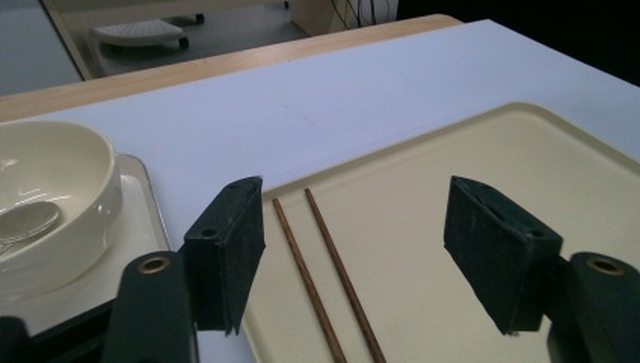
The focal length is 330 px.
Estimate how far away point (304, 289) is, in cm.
21.2
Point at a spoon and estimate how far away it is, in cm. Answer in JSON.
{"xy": [27, 221], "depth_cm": 21.8}
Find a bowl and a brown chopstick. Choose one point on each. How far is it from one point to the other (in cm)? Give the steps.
Bowl: at (59, 167), depth: about 23.2 cm
Brown chopstick: at (366, 327), depth: about 19.6 cm
Offset across the image: about 23.5 cm
Depth offset = 23.2 - 19.6 = 3.6 cm
Total distance = sqrt(offset across the image^2 + depth offset^2) = sqrt(23.5^2 + 3.6^2) = 23.8 cm
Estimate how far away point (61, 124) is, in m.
0.217
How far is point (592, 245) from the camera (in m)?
0.249
